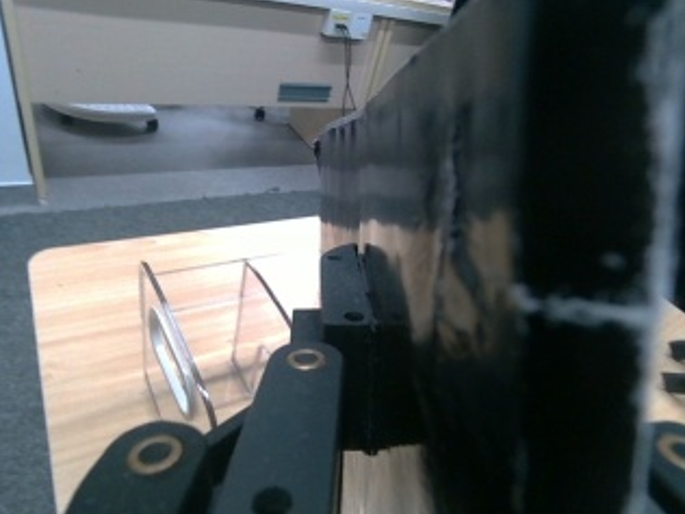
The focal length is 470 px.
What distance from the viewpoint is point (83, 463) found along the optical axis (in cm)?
33.3

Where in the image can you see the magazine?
(512, 215)

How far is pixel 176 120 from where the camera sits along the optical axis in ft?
6.95

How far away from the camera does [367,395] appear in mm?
86

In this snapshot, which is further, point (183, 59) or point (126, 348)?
point (183, 59)

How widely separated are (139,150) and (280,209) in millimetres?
636

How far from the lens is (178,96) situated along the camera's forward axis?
1515 mm

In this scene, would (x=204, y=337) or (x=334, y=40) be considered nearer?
(x=204, y=337)

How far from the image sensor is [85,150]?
5.733 ft

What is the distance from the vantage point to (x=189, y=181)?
5.751 ft

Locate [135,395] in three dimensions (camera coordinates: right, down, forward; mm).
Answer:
(-173, 116, 385)

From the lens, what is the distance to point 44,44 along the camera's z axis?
4.066ft

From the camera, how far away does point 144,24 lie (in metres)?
1.33

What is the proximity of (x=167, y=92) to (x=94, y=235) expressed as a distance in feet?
1.68

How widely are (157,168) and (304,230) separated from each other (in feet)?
4.41

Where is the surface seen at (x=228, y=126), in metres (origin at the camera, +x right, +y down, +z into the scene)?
(-0.539, -0.614, 2.198)

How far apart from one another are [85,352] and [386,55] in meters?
1.66

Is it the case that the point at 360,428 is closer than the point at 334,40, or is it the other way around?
the point at 360,428
